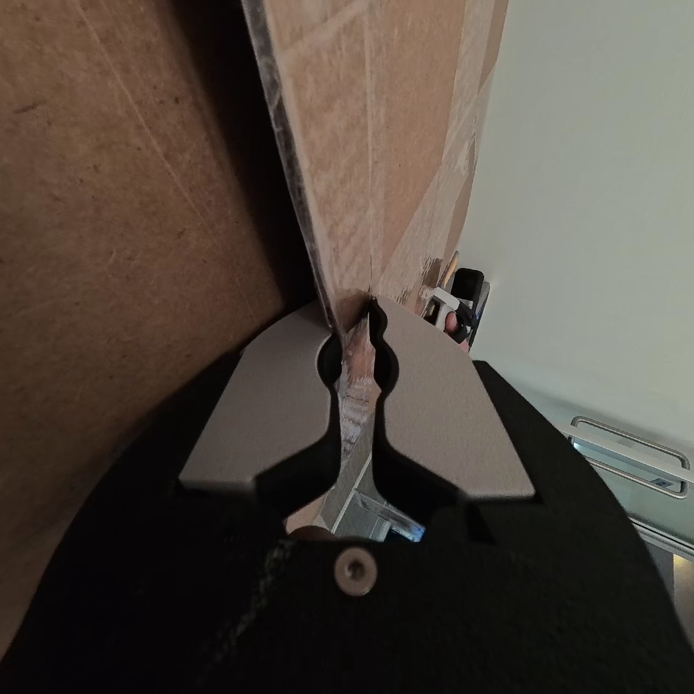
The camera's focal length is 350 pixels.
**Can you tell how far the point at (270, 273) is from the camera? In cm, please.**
Its depth is about 10.0 cm.

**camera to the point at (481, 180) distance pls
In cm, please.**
Roughly 106.2 cm from the viewpoint.

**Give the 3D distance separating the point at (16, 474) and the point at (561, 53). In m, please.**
Around 1.124 m.

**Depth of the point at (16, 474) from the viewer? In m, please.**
Close to 0.060 m.

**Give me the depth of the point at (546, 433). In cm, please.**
I'd estimate 7.5 cm.

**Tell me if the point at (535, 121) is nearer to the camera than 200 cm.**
Yes

